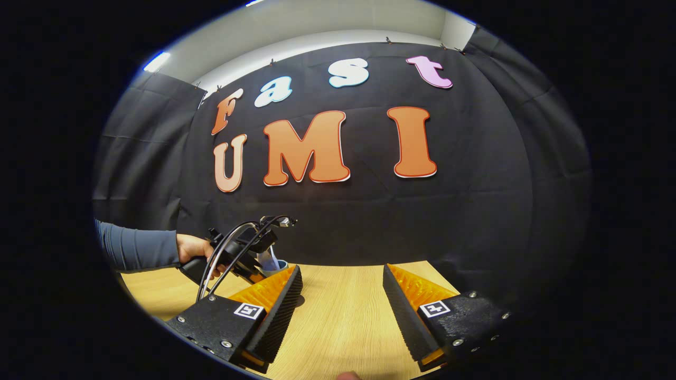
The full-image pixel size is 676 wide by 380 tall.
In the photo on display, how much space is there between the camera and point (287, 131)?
61.3 cm

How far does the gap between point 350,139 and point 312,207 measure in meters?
0.312

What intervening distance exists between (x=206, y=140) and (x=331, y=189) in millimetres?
896

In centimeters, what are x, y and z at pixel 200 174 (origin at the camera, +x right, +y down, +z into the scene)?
(-84.2, -13.9, 75.2)

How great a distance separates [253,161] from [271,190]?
0.179 m

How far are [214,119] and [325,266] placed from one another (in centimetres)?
116.0

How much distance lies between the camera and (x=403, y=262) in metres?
0.582

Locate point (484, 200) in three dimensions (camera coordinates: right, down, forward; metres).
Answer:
(0.539, 0.026, 0.463)

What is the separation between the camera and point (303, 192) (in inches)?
24.44

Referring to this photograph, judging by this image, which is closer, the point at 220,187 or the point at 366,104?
the point at 366,104

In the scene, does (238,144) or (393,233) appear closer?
(393,233)

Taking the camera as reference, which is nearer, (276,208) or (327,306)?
(327,306)

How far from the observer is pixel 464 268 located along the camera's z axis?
50.2 cm

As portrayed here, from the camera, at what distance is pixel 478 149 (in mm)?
448

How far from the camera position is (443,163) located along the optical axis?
0.493 metres

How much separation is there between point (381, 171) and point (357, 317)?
492mm

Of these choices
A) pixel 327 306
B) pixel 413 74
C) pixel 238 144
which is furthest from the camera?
pixel 238 144

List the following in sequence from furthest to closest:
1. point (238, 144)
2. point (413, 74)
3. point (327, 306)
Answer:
1. point (238, 144)
2. point (413, 74)
3. point (327, 306)

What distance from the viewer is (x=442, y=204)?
512 mm

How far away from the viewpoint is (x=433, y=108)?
0.477m

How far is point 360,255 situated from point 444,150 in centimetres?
53.8

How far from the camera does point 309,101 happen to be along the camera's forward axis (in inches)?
23.34

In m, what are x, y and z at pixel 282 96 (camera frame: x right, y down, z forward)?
(-0.268, -0.514, 0.626)
